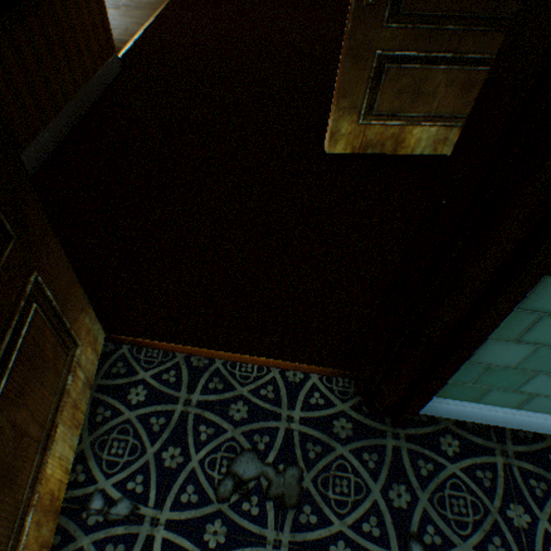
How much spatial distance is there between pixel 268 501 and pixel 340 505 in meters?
0.27

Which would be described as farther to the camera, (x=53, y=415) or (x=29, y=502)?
(x=53, y=415)

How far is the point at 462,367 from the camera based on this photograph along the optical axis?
4.79 feet

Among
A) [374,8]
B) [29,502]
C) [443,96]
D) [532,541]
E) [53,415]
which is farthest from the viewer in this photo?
[443,96]

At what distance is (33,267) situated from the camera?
1.23m

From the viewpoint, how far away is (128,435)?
1.64 metres

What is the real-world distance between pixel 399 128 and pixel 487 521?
2347mm

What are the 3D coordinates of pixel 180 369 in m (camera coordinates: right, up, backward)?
(-0.43, -0.43, -1.83)

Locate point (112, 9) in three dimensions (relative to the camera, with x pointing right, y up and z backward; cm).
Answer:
(-189, 307, -451)

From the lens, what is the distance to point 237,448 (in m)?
1.64

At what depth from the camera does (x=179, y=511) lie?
1.49 m

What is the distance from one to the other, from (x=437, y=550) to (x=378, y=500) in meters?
0.24

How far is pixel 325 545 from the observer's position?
1.46 metres

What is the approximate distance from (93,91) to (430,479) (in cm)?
347

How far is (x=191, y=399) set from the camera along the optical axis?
175 cm

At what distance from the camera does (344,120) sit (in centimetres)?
277

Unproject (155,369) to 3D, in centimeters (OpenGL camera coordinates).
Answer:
(-55, -42, -182)

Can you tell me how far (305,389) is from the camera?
1813 millimetres

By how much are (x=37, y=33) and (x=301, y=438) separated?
2.82 meters

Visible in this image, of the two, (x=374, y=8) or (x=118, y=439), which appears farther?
(x=374, y=8)

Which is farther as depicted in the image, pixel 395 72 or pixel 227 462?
pixel 395 72

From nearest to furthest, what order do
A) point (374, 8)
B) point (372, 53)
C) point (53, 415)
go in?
point (53, 415), point (374, 8), point (372, 53)

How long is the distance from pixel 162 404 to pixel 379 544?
98 cm
